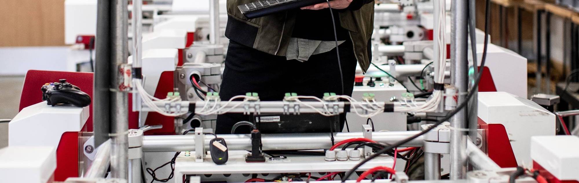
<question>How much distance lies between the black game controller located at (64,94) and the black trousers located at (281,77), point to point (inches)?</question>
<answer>26.8 inches.</answer>
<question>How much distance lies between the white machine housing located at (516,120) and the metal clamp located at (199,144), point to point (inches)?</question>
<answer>35.4 inches.</answer>
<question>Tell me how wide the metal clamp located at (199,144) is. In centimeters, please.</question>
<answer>2.5 centimeters.</answer>
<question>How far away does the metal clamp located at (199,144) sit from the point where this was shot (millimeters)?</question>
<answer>2494 millimeters.</answer>
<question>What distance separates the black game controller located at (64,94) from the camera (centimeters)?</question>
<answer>253.4 centimeters.</answer>
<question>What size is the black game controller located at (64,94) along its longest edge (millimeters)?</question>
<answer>138 millimeters.</answer>
